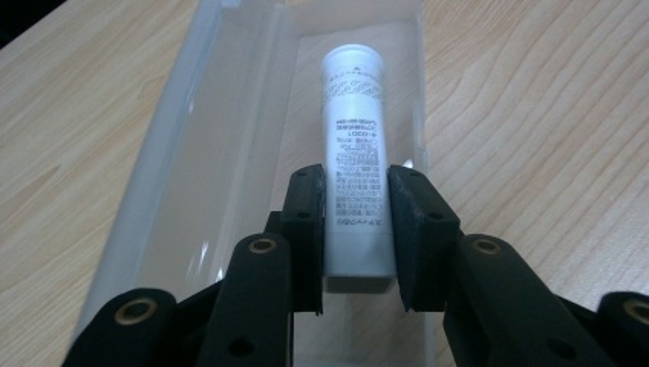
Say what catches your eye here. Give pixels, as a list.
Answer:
- clear case (231, 153)

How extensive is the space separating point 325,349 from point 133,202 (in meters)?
0.12

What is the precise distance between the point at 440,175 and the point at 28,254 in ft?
0.71

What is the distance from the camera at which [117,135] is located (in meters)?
0.20

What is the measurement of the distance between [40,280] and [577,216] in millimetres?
242

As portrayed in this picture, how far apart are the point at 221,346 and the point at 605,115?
15.6 cm

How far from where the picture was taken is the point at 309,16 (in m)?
0.20

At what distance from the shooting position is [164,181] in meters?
0.17

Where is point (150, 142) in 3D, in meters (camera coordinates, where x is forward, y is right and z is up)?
(0.190, -0.100, 0.023)

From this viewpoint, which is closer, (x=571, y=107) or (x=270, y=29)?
(x=571, y=107)

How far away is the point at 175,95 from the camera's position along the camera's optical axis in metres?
0.20

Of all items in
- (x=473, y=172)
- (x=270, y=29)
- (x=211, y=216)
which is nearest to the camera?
(x=473, y=172)

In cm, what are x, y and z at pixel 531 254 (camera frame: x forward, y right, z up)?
(11.4, 7.1, -2.4)

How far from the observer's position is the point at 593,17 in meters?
0.15

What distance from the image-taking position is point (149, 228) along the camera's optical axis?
16.3cm

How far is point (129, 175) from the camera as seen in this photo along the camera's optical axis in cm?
18.4

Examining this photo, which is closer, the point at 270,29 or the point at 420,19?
the point at 420,19

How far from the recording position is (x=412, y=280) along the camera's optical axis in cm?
7.9
